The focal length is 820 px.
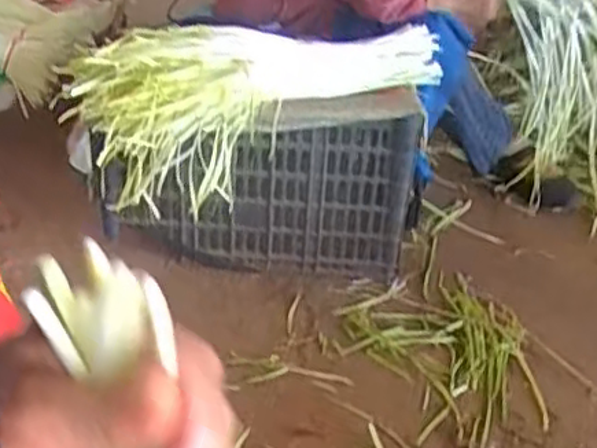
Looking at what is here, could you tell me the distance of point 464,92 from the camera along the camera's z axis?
4.857ft

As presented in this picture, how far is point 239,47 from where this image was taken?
1344 mm

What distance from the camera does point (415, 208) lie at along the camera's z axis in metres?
1.39

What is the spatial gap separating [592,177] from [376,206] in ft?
1.89

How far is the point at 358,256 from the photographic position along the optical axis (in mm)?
1333

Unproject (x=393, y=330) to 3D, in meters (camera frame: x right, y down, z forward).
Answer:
(0.141, 0.159, 1.239)

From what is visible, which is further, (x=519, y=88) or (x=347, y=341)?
(x=519, y=88)

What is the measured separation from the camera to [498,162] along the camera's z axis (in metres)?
1.60

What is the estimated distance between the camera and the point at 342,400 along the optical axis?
1.11 metres

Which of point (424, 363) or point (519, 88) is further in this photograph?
point (519, 88)

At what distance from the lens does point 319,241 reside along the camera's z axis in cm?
133.6

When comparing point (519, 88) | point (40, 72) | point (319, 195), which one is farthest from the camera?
point (519, 88)

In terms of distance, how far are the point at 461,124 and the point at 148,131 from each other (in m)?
0.62

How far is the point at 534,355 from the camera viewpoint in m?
1.22

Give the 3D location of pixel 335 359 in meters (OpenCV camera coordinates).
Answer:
(0.053, 0.194, 1.187)

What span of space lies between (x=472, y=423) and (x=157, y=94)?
0.62 m

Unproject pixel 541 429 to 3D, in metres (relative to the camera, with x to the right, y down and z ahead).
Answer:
(0.317, 0.268, 1.093)

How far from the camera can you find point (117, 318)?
0.25 meters

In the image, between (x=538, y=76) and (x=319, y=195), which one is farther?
(x=538, y=76)

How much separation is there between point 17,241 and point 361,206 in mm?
617

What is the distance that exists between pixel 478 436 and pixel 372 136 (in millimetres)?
453

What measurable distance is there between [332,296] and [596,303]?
1.364 feet

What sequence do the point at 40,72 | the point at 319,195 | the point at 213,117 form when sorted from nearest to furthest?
the point at 213,117 → the point at 319,195 → the point at 40,72
